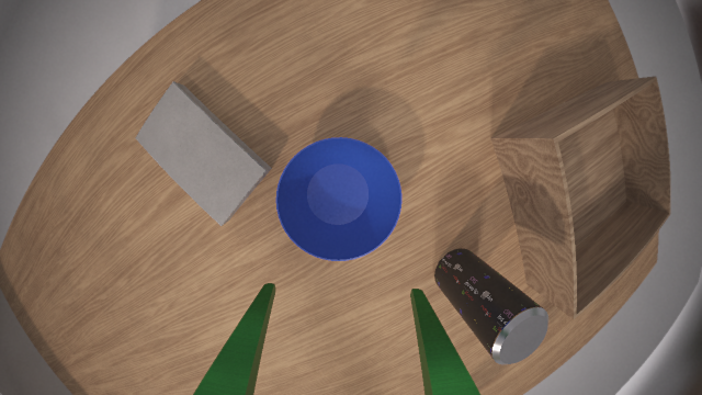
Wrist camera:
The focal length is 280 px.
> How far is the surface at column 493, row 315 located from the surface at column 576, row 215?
23.8 cm
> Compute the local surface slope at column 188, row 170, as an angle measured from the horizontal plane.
0°
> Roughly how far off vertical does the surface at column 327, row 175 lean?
90°
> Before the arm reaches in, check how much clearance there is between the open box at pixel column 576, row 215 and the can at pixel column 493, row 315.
6.2 cm
